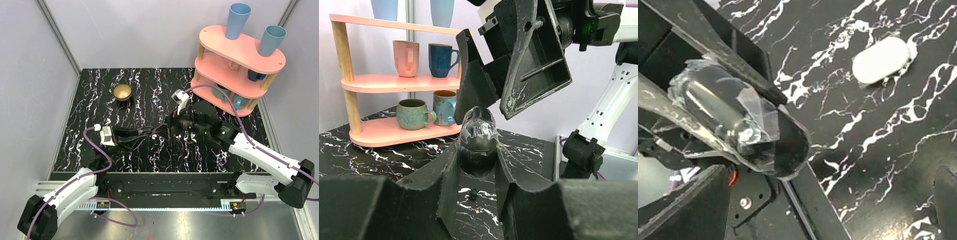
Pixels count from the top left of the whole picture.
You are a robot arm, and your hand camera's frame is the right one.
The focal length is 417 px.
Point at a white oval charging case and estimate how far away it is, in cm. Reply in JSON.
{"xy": [882, 61], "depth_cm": 46.8}
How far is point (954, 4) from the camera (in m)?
0.470
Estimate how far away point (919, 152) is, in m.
0.430
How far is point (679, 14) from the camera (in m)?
0.198
